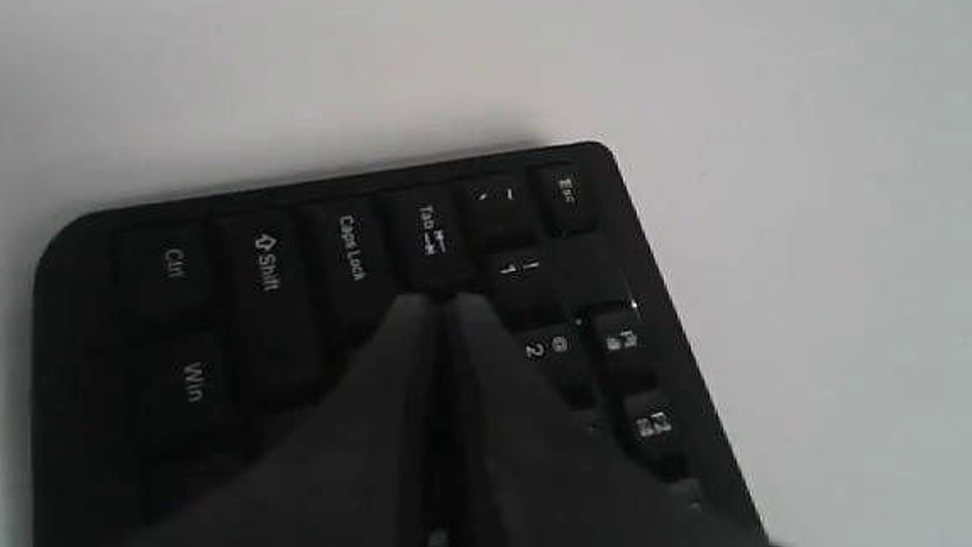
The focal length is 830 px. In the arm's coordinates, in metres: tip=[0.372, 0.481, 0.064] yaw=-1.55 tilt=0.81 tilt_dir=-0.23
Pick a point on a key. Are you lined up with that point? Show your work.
Key: at (278, 353)
Spot straight below the gripper: (339, 450)
Gap right in the image ≈ -0.018 m
Gap up in the image ≈ 0.016 m
Image right, in the arm's axes = (cos(yaw), sin(yaw)) = (cos(-1.55), sin(-1.55)) = (0.021, -1.000)
Image up, in the arm's axes = (-sin(yaw), cos(yaw)) = (1.000, 0.021)
Move = gap right × image right + gap up × image up = -0.018 × (0.021, -1.000) + 0.016 × (1.000, 0.021) = (0.016, 0.018) m
New position = tip + move = (0.372, 0.481) + (0.016, 0.018) = (0.388, 0.499) m
Length of the move = √(0.016² + 0.018²) = 0.024 m
Lined up (within 0.02 m)? 0.024 ≥ 0.02, so no
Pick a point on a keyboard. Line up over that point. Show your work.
Keyboard: at (198, 322)
Spot straight below the gripper: (339, 450)
Gap right in the image ≈ -0.035 m
Gap up in the image ≈ 0.022 m
Image right, in the arm's axes = (cos(yaw), sin(yaw)) = (cos(-1.55), sin(-1.55)) = (0.021, -1.000)
Image up, in the arm's axes = (-sin(yaw), cos(yaw)) = (1.000, 0.021)
Move = gap right × image right + gap up × image up = -0.035 × (0.021, -1.000) + 0.022 × (1.000, 0.021) = (0.021, 0.035) m
New position = tip + move = (0.372, 0.481) + (0.021, 0.035) = (0.393, 0.516) m
Length of the move = √(0.021² + 0.035²) = 0.041 m
Already lined up (within 0.02 m)? 0.041 ≥ 0.02, so no
